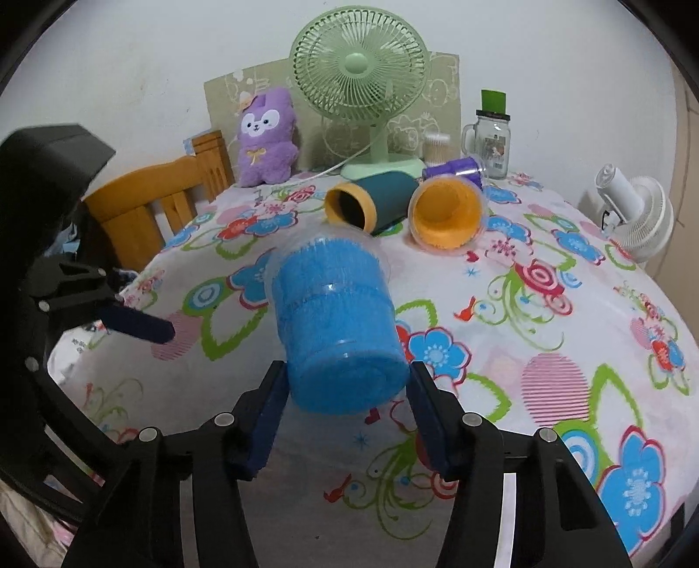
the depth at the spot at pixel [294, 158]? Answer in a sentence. Looking through the camera, the spot at pixel [294, 158] is about 49.7 centimetres away.
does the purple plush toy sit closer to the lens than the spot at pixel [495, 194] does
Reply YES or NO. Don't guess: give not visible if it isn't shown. NO
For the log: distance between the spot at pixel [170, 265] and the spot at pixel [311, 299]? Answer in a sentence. Measured point to point, the spot at pixel [170, 265] and the spot at pixel [311, 299] are 28.2 centimetres apart.
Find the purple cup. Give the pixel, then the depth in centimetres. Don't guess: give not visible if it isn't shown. [455, 168], 30.0 centimetres
